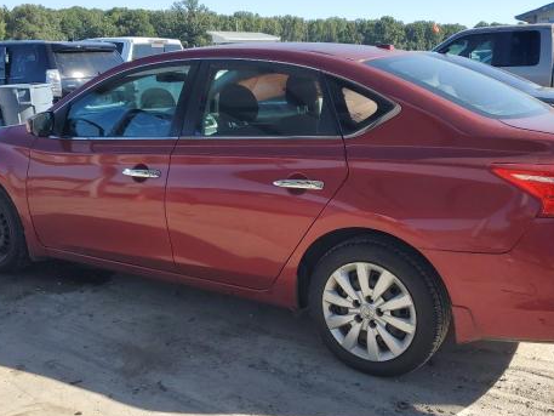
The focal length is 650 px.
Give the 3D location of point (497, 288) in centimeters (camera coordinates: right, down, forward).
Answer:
(101, 37, 298)

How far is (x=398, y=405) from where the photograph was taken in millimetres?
3181

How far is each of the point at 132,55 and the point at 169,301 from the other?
10.0 m

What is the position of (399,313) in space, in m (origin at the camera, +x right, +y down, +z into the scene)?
(0.62, 0.53, 3.29)

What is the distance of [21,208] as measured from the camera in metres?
4.76

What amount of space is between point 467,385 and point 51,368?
2.26m

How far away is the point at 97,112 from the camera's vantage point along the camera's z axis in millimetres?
4482

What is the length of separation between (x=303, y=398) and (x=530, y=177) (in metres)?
1.53

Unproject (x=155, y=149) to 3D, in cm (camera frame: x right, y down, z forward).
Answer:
(-73, -35, 400)

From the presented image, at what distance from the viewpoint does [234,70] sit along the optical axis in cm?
387

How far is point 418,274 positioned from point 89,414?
1.74 meters

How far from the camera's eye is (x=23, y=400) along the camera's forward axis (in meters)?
3.34

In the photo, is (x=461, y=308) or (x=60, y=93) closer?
(x=461, y=308)

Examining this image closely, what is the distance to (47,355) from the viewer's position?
381 cm

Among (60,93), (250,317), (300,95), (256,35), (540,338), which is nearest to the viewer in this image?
(540,338)

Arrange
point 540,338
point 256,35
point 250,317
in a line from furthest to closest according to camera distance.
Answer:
point 256,35
point 250,317
point 540,338

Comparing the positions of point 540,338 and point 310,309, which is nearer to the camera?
point 540,338

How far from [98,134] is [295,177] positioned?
1634mm

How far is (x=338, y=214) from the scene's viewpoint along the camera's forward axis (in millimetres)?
3297

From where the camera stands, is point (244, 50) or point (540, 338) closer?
point (540, 338)

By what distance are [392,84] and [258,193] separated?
0.91 metres

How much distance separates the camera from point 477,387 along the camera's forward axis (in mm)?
3336

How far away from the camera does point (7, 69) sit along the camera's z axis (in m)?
10.4
